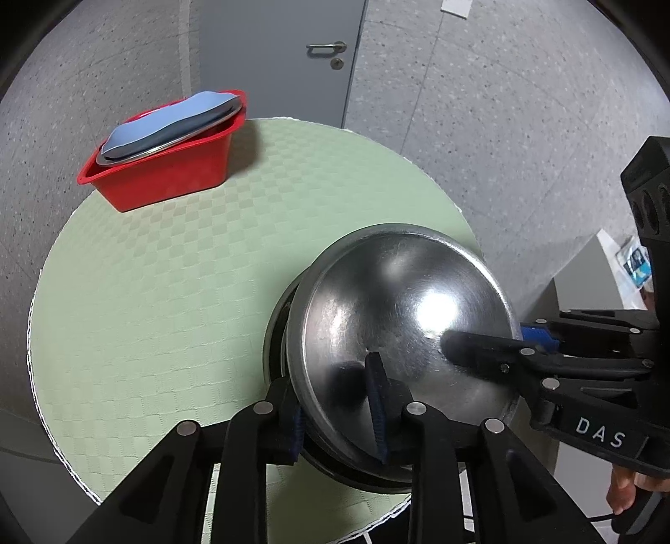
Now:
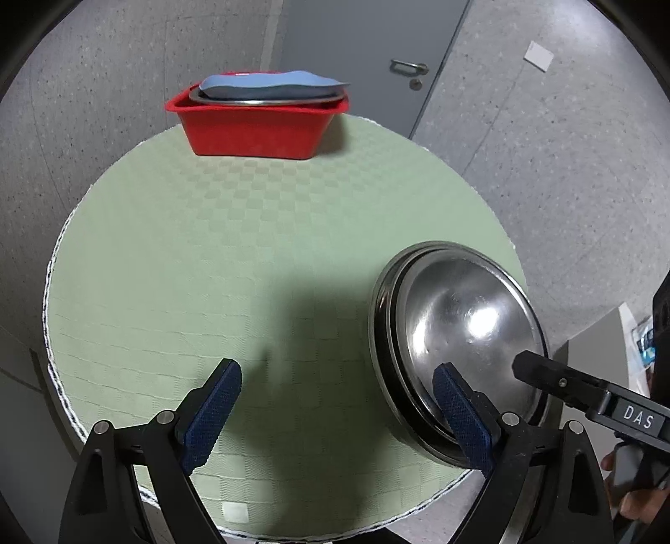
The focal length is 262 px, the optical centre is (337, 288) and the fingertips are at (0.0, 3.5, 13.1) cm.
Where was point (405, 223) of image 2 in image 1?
[328, 222]
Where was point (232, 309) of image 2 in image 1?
[176, 363]
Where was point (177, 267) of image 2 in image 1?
[125, 334]
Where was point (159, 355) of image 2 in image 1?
[130, 419]
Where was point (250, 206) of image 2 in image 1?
[173, 254]
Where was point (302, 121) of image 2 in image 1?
[203, 151]
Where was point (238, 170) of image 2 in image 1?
[159, 217]
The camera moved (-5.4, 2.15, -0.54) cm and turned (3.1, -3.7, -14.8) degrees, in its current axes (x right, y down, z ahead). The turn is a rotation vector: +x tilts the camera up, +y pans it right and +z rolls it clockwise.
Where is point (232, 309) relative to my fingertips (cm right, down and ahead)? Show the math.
Same point in image 1: (176, 363)
Lens distortion: too large to triangulate
Estimated depth ≈ 19.5 cm
Right of the camera ≈ -8.3 cm
Down from the camera ≈ 1.6 cm
From the fingertips = (right, down, depth) - fingertips = (-8.3, 1.6, 19.5) - (0.0, 3.5, 13.1) = (-8.3, -1.9, 6.4) cm
Between the fingers? no
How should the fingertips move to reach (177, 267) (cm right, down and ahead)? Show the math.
Same point in image 1: (125, 334)
Lens distortion: too large to triangulate
Estimated depth ≈ 20.1 cm
Right of the camera ≈ -14.3 cm
Down from the camera ≈ -1.9 cm
From the fingertips = (right, down, depth) - fingertips = (-14.3, -1.9, 20.1) - (0.0, 3.5, 13.1) = (-14.3, -5.4, 7.0) cm
Between the fingers? no
